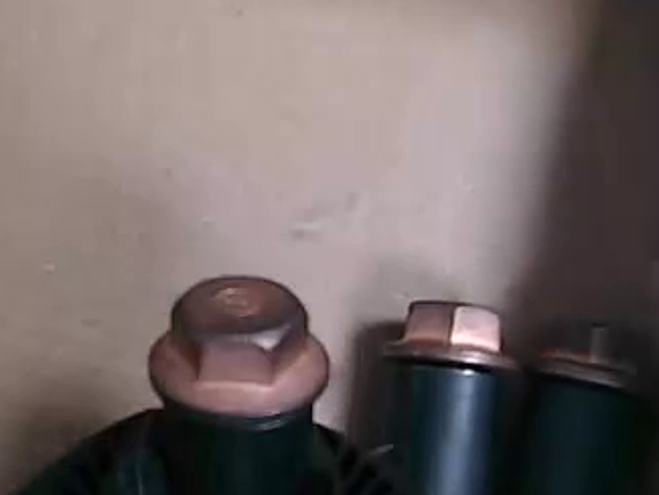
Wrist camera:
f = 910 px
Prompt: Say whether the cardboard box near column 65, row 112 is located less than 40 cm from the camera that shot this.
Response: yes

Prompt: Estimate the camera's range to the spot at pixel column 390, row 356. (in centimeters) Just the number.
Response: 14.7

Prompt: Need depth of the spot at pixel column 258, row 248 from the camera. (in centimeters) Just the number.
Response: 15.9

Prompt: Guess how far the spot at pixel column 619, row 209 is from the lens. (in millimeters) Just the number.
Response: 163

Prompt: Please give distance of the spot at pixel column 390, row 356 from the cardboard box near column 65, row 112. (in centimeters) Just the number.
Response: 7.2

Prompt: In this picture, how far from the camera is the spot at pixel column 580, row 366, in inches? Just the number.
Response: 5.6

